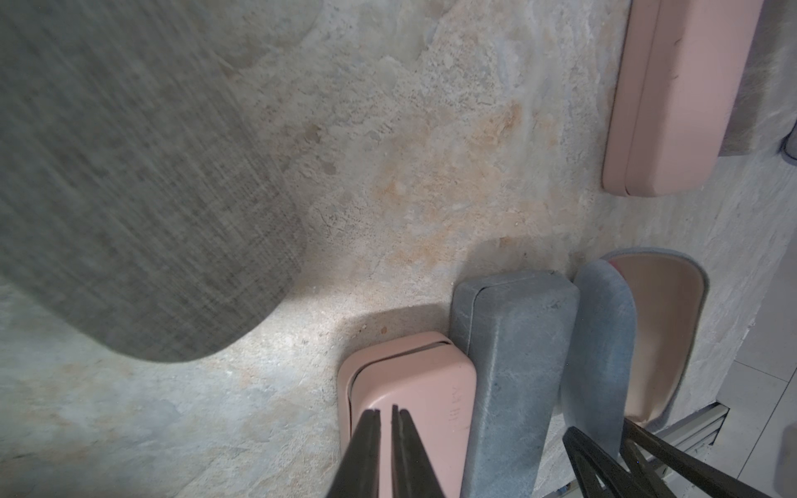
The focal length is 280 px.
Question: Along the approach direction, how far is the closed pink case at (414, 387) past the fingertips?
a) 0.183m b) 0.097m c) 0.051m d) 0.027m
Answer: d) 0.027m

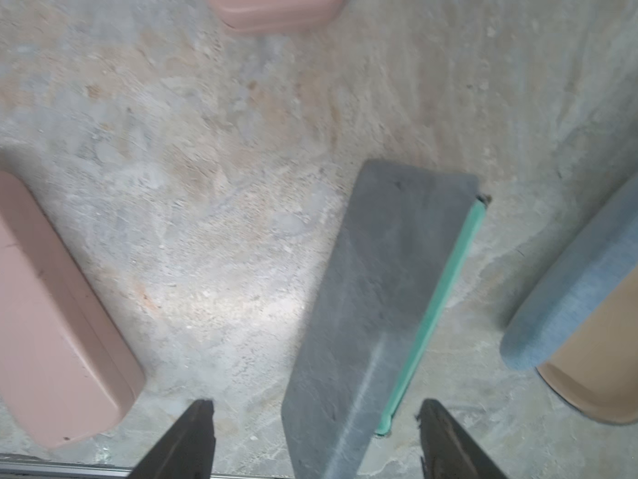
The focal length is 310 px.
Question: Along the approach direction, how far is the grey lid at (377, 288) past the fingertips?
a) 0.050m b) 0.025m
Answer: a) 0.050m

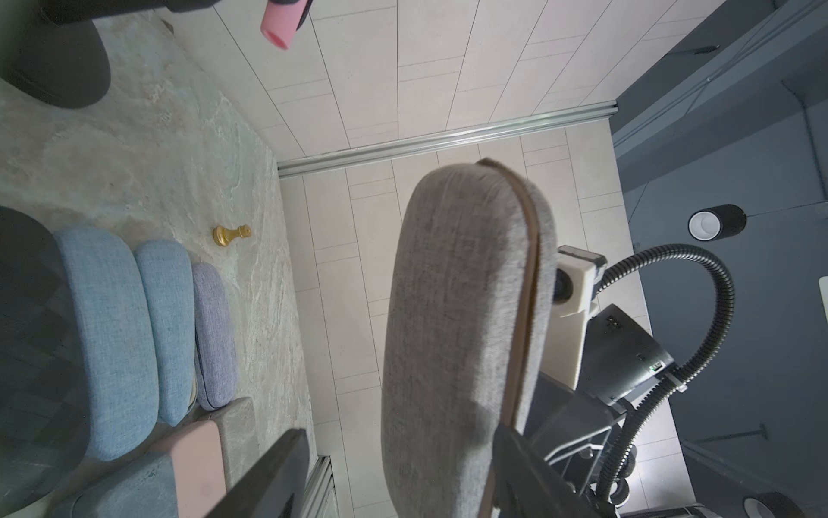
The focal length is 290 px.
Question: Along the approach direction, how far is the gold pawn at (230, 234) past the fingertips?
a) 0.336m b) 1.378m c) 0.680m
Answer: a) 0.336m

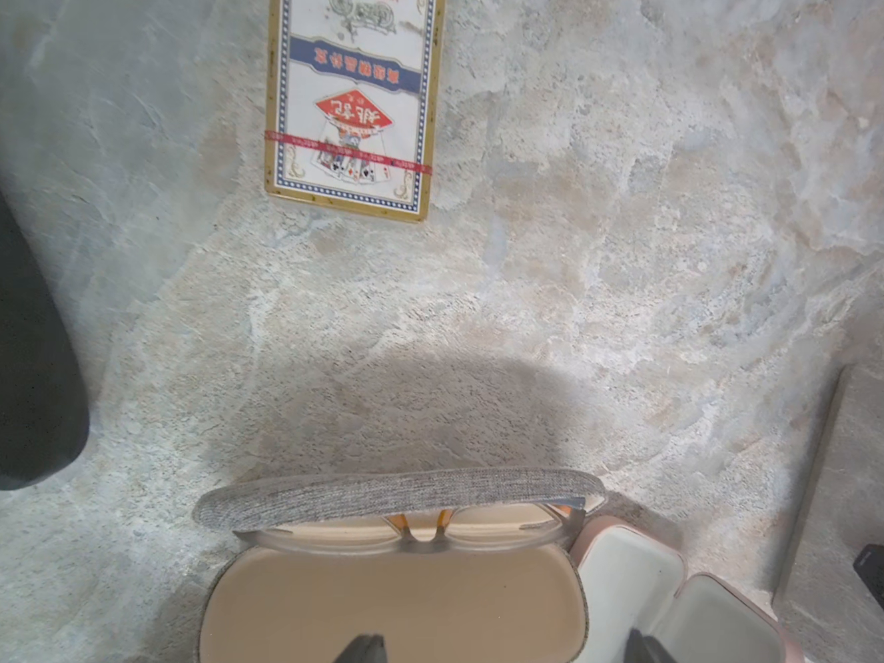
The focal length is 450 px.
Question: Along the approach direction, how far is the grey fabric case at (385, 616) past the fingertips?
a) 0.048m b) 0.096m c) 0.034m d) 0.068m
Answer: d) 0.068m

